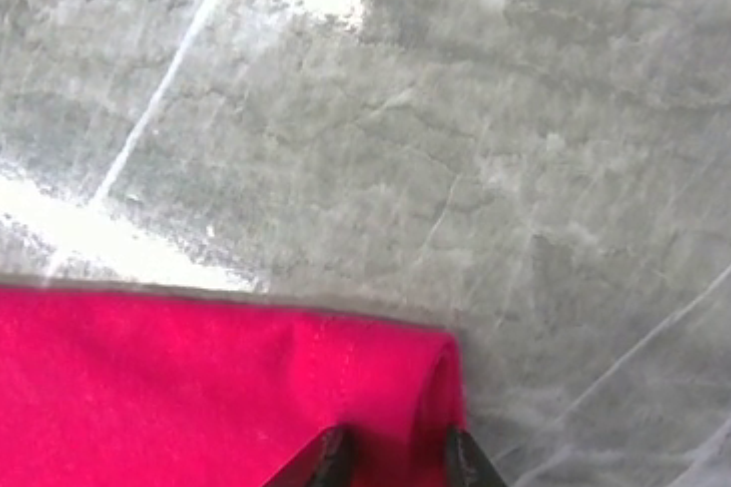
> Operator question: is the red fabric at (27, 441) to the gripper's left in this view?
yes
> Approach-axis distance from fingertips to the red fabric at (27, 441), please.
roughly 0.8 centimeters
